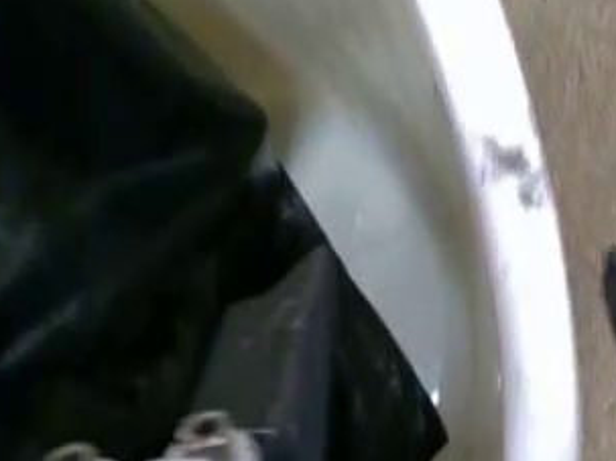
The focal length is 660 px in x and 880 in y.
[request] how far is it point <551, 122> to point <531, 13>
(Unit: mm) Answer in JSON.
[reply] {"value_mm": 47}
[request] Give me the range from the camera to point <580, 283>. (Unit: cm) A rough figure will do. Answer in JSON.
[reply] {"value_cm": 33}
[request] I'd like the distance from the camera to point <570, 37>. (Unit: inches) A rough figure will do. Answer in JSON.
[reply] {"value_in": 14}
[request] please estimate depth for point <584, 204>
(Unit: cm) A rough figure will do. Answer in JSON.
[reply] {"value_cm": 33}
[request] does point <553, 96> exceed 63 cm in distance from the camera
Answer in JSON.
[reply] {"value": false}
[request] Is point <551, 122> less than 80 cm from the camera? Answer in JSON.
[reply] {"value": true}
